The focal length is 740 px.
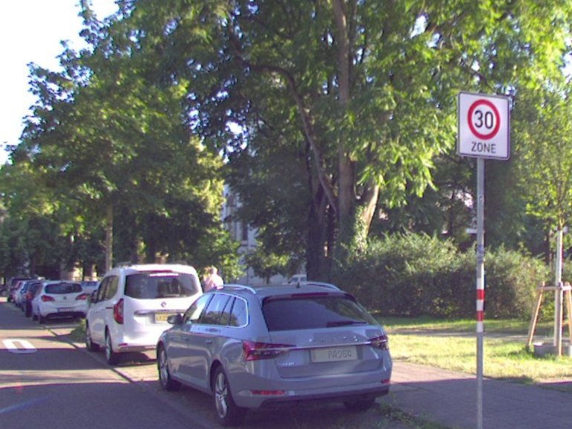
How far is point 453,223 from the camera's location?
4889 cm

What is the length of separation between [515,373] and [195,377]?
184 inches

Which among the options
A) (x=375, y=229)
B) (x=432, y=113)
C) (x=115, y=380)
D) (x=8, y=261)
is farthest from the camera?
(x=8, y=261)

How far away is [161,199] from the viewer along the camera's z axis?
2180 centimetres

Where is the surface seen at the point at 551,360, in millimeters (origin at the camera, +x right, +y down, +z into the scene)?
(4562, 2427, 12337)

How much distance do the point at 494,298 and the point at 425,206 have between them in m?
9.76

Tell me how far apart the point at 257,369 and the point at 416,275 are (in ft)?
51.3

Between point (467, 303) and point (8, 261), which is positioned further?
point (8, 261)

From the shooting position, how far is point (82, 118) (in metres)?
20.2

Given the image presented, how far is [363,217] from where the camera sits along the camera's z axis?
85.9 ft

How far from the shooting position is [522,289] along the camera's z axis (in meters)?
20.6

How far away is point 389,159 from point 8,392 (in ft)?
48.4

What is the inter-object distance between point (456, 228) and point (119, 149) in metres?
42.1

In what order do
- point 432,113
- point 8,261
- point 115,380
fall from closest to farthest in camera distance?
point 115,380, point 432,113, point 8,261

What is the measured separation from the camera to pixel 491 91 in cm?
706

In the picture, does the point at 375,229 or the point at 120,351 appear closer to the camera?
the point at 120,351

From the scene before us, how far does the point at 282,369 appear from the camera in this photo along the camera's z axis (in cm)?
712

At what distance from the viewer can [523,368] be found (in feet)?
36.6

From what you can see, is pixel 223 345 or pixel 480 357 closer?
pixel 223 345

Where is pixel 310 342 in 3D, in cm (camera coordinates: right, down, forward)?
(25, 125, 733)

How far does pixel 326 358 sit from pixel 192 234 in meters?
34.2

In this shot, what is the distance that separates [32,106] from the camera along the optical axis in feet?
63.9

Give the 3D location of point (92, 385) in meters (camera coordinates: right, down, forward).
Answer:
(-2.81, 2.44, 10.95)
